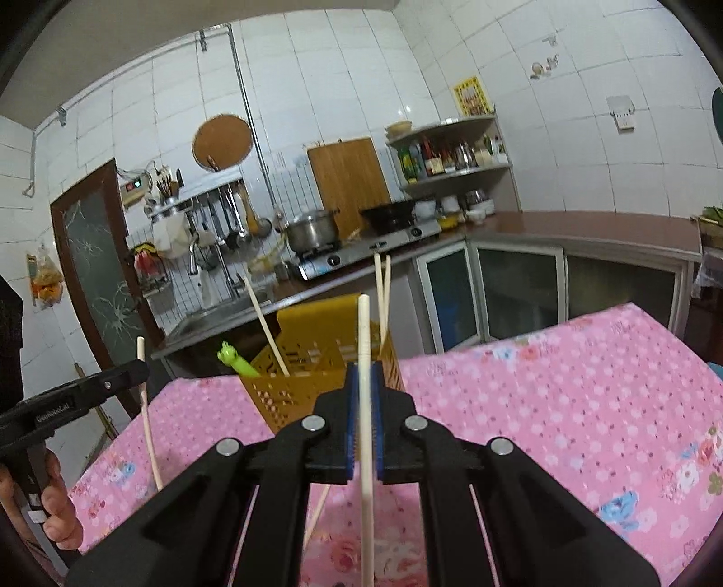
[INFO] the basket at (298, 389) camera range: 24.7cm
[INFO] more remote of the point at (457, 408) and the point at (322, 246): The point at (322, 246)
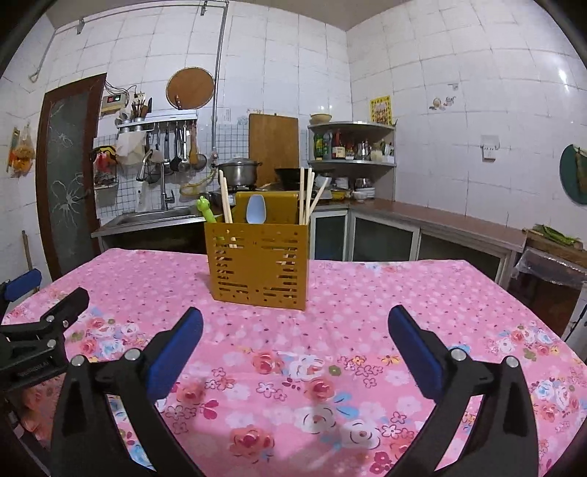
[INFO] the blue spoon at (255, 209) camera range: 36.4cm
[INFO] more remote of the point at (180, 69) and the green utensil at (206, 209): The point at (180, 69)
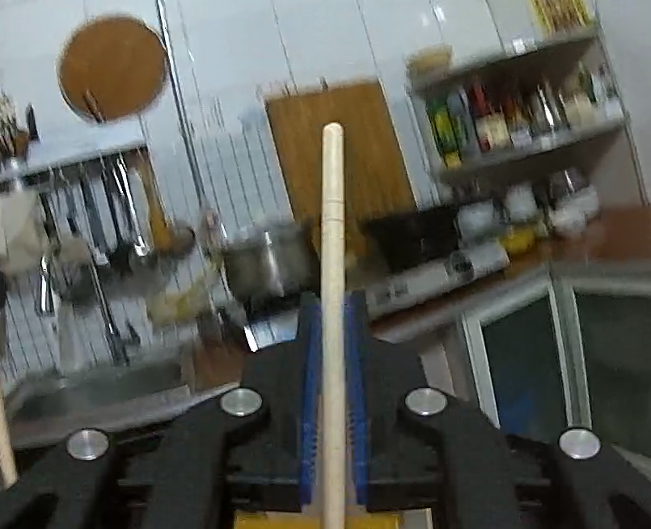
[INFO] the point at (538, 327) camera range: 124.1cm
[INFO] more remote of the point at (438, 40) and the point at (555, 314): The point at (438, 40)
